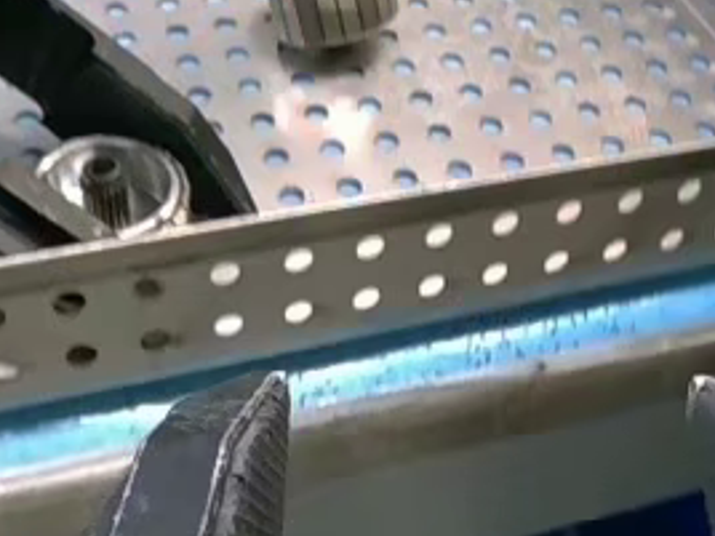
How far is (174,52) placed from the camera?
0.30 m

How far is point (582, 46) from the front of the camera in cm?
32.0

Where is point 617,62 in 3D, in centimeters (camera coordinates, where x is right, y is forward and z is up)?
(7.6, 31.3, 6.0)

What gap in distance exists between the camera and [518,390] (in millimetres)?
238

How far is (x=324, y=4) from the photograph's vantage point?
0.956 ft

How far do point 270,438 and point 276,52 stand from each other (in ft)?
0.75

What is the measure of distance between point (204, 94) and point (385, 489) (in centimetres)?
12.0

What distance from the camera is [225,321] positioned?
0.21m

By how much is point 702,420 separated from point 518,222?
0.12 meters

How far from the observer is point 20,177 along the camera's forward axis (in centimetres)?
22.0

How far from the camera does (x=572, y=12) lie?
0.33 meters

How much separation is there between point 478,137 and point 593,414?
0.268 feet

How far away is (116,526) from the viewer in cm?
7.5

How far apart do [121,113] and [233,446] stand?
18.3 cm

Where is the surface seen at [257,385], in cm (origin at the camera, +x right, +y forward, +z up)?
(-0.9, 9.8, -1.1)

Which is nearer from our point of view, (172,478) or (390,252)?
(172,478)

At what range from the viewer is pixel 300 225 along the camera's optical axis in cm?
20.1

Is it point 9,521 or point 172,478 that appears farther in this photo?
point 9,521

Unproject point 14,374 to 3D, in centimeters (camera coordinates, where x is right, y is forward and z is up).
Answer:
(-6.7, 20.6, -2.1)

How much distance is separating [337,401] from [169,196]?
0.200ft
